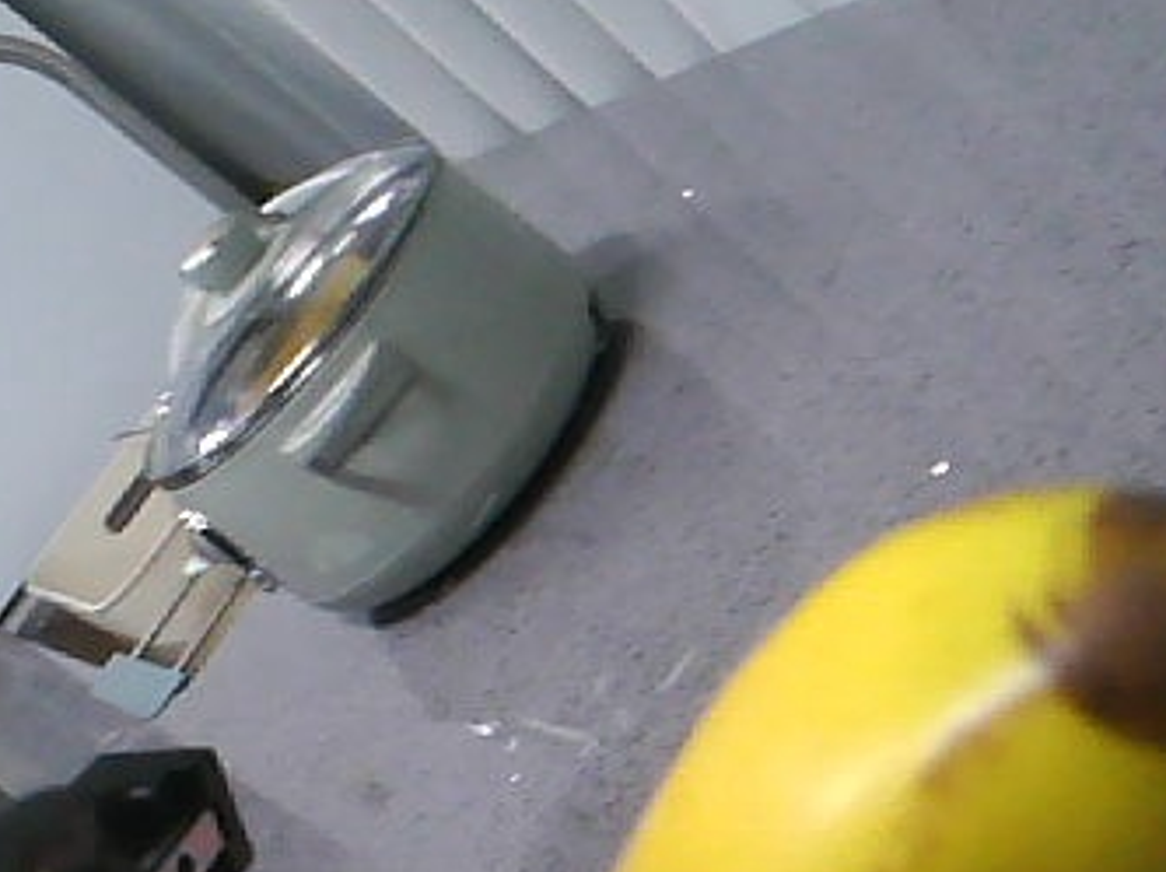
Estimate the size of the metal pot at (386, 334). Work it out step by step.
Actual span ≈ 22.6 cm
Opposite edges: (222, 538), (493, 199)
Span in pixels = √((493 − 222)² + (538 − 199)²) = 434 px
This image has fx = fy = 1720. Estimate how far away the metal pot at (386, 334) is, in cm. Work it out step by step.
Distance from the camera = focal length × actual span ÷ span in pixels = 1720 × 22.6 ÷ 434 = 89.6 cm
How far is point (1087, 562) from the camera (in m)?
0.079
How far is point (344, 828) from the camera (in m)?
0.805
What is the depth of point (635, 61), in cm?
118.8
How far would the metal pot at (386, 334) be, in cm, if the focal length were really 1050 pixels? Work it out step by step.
Distance from the camera = focal length × actual span ÷ span in pixels = 1050 × 22.6 ÷ 434 = 54.7 cm
